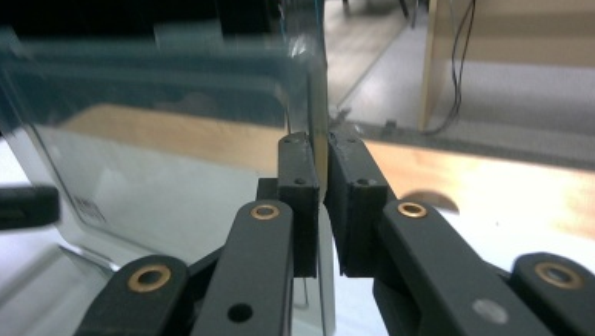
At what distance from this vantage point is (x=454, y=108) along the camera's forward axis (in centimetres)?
161.5

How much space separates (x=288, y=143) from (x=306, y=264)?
1.57 inches

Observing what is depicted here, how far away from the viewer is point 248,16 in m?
1.259

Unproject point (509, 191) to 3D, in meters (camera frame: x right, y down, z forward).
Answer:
(0.181, 0.020, 0.284)

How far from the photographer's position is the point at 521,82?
5.602 feet

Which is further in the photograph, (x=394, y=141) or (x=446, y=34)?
(x=394, y=141)

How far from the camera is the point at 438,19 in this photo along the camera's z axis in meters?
1.201

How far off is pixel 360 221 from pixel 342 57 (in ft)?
7.947

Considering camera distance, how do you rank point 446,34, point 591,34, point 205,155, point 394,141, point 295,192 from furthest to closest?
point 394,141
point 446,34
point 591,34
point 205,155
point 295,192

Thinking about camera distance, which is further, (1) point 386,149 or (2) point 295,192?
(1) point 386,149

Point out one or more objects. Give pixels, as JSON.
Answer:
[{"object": "thin lid", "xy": [162, 115]}]

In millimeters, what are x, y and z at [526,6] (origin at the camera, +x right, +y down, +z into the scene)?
(711, -501, 1037)

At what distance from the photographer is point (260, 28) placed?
51.42 inches

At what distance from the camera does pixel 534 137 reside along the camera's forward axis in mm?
1364

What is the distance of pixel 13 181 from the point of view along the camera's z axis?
373mm

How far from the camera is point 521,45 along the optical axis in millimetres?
1099

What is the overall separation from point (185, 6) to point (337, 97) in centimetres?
98.6

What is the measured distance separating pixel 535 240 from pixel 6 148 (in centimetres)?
59.6
